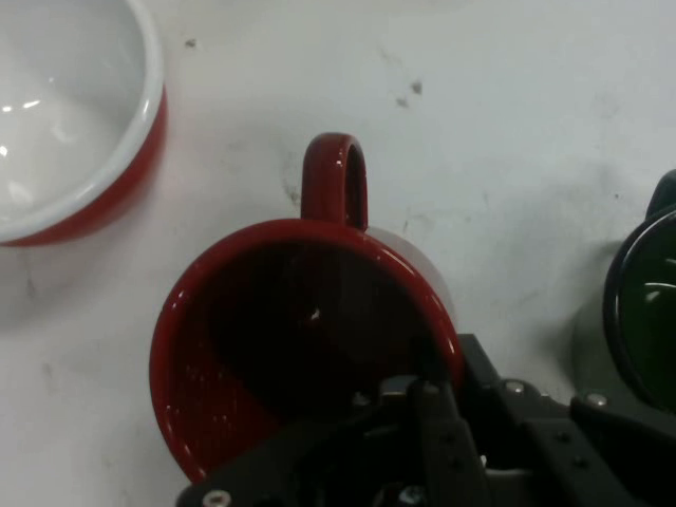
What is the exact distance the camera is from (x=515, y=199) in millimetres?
318

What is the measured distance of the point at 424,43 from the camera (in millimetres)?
351

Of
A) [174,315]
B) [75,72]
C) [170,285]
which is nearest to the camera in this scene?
[174,315]

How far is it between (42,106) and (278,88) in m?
0.129

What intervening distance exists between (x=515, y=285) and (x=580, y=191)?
0.191 ft

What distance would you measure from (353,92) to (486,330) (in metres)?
0.146

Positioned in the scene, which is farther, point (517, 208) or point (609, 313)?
point (517, 208)

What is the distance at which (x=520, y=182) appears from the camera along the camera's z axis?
0.320 meters

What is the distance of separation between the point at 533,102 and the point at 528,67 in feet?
0.071

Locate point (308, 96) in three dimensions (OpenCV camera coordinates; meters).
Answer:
(-0.016, -0.085, 0.349)

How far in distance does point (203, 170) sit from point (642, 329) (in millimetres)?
230

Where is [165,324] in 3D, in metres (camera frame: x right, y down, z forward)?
(-0.049, 0.020, 0.180)

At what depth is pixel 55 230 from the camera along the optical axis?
0.930 feet

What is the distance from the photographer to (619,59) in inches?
13.20

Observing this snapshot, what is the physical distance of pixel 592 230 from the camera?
0.309m

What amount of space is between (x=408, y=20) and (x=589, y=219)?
147 mm

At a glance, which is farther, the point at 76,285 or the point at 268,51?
the point at 268,51

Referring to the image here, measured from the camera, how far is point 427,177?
1.069 feet

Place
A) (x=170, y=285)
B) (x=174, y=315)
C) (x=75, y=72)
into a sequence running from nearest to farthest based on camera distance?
(x=174, y=315) → (x=170, y=285) → (x=75, y=72)

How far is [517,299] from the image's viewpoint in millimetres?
302

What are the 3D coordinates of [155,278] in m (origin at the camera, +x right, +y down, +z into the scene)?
(-0.093, 0.013, 0.324)

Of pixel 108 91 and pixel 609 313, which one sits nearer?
pixel 609 313

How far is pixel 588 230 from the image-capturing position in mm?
309
